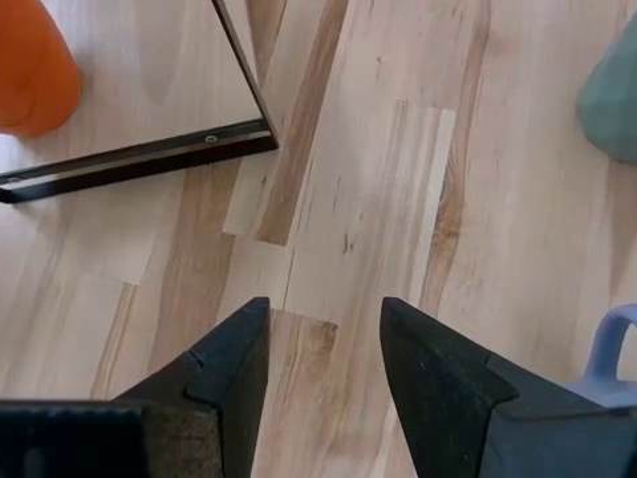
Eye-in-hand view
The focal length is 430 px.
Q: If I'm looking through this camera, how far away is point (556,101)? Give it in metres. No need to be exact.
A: 0.28
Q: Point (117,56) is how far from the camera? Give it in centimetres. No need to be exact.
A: 26
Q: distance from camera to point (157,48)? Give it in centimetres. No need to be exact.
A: 26
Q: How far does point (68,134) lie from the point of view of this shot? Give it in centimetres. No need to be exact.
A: 25
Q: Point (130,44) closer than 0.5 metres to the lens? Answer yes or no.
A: yes
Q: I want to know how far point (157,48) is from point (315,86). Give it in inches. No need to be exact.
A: 4
